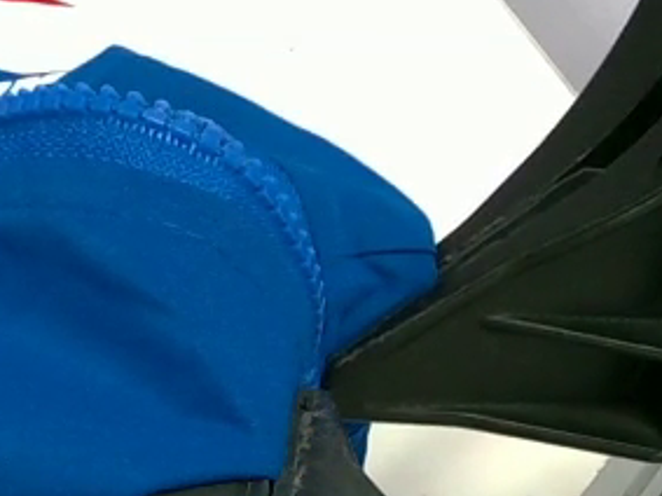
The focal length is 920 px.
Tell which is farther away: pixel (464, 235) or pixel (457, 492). Pixel (457, 492)
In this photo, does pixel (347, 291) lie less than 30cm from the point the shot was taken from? Yes
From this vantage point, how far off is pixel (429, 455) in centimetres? 46.1cm
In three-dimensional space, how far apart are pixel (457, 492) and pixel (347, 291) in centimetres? 31.1cm
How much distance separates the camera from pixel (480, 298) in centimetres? 17.7cm
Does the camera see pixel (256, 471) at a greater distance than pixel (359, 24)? No
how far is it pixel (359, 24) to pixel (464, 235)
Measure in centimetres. 41.4cm
